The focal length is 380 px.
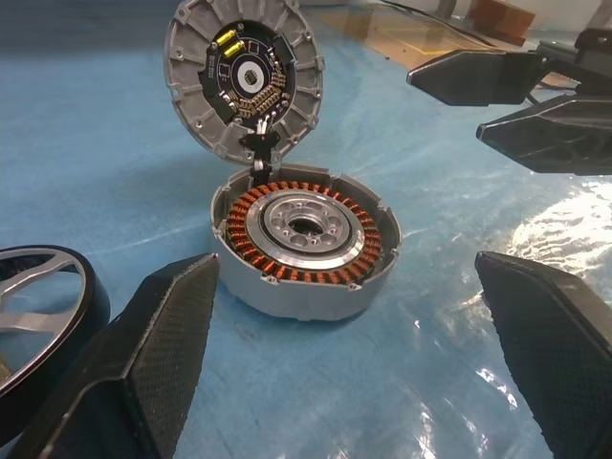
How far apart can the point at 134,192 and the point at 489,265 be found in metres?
0.184

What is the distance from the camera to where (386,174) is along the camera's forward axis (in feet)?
0.908

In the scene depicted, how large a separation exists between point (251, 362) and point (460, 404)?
0.089m

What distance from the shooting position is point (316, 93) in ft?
0.727

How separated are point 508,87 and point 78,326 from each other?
0.737 feet

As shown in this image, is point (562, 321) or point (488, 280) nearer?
point (562, 321)

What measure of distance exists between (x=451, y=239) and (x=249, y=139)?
137 mm

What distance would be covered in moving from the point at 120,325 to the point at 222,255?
0.102 m

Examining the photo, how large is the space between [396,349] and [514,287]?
0.091 meters

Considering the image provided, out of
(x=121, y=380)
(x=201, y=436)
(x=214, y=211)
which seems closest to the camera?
(x=121, y=380)

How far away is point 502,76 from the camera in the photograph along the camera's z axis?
0.195m

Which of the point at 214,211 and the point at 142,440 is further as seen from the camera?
the point at 214,211

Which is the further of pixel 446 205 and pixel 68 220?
pixel 446 205

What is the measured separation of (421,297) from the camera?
0.632 feet

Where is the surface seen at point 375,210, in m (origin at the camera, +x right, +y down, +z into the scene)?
(0.039, -0.013, 0.206)

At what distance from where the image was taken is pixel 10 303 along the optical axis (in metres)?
0.144

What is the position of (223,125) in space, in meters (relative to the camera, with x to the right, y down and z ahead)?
(-0.042, -0.056, 0.193)

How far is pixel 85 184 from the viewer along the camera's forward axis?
0.675 ft

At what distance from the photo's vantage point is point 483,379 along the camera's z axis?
16.5 cm

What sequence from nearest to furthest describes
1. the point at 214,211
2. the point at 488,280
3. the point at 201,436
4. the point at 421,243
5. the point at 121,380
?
the point at 121,380, the point at 488,280, the point at 201,436, the point at 214,211, the point at 421,243

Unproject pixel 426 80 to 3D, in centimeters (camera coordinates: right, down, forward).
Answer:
(6.4, -8.1, 19.6)

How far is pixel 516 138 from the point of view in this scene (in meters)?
0.139

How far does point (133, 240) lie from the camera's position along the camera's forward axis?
183mm
